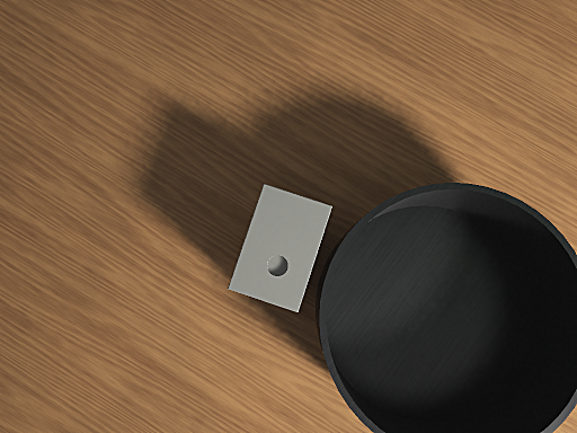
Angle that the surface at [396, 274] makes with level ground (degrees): 0
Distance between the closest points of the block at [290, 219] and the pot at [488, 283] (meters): 0.010
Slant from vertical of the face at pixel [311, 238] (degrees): 90
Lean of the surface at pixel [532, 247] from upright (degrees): 1
